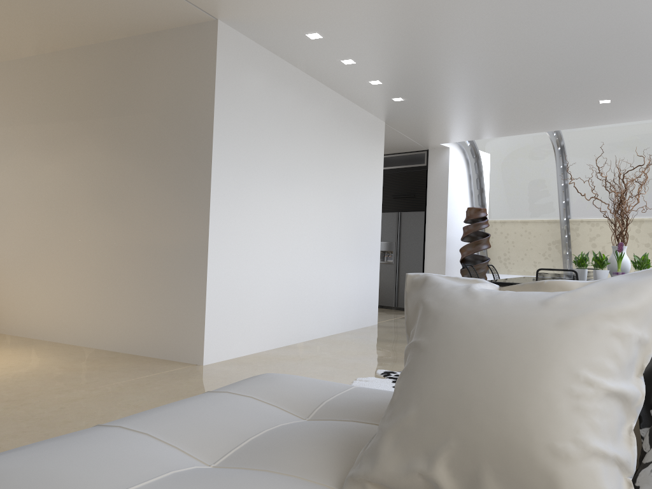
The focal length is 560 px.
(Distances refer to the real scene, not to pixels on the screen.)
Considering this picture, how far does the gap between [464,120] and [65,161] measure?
201 inches

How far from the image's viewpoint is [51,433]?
2.85m

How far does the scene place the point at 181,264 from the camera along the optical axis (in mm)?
4830

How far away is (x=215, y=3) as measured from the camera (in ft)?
14.6

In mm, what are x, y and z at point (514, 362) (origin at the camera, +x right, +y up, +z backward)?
(331, -207, -990)

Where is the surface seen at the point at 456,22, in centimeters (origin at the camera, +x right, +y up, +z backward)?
(107, 182, -462)

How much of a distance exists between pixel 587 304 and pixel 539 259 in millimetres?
9592

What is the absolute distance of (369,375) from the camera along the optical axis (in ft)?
14.9

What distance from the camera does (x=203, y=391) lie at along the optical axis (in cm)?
383

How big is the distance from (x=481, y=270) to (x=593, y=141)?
8.91 feet

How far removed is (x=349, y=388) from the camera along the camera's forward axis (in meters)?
2.01

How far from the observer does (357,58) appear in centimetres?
555

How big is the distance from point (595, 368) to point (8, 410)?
3.29 meters

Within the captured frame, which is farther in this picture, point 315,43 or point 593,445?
point 315,43

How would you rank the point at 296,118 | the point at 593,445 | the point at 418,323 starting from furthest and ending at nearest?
1. the point at 296,118
2. the point at 418,323
3. the point at 593,445

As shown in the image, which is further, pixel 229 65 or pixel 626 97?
pixel 626 97

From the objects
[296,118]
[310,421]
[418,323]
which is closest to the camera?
[418,323]

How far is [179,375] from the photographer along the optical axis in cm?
427

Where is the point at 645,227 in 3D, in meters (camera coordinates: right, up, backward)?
(4.98, 0.26, -8.79)

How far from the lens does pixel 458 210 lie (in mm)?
10009

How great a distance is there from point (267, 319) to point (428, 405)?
180 inches

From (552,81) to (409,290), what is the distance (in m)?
5.44

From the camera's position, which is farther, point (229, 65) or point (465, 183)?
point (465, 183)
